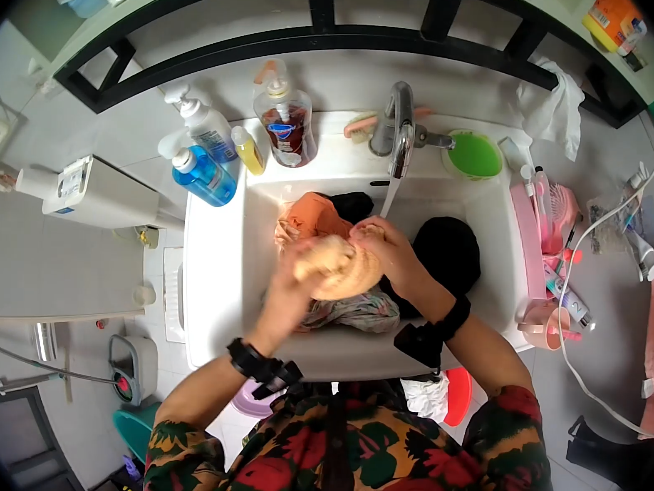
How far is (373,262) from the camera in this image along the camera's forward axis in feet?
1.05

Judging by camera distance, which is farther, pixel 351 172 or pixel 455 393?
pixel 455 393

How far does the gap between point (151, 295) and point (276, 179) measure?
128.5 centimetres

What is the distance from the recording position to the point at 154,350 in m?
1.20

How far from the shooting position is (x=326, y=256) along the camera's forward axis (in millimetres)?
317

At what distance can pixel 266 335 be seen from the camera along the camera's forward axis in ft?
0.93

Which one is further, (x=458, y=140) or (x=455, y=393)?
(x=455, y=393)

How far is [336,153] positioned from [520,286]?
471 millimetres

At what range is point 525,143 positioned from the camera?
0.45 m

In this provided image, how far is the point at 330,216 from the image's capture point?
503 mm

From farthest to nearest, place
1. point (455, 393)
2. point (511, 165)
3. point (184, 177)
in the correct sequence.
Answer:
point (455, 393)
point (511, 165)
point (184, 177)

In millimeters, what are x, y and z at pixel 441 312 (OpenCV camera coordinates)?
(137, 81, 278)

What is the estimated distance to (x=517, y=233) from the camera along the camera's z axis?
429mm

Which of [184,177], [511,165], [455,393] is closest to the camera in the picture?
[184,177]

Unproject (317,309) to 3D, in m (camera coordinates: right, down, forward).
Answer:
(-0.017, 0.121, 0.472)

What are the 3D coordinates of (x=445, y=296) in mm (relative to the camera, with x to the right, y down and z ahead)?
(142, 61, 279)

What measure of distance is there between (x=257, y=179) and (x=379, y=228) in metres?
0.27

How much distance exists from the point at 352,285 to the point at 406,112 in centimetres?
22.1

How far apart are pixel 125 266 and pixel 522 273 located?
1836mm

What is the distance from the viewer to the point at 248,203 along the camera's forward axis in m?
0.47

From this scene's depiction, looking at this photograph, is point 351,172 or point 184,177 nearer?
point 184,177

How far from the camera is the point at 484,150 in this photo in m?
0.44

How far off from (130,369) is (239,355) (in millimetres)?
1288
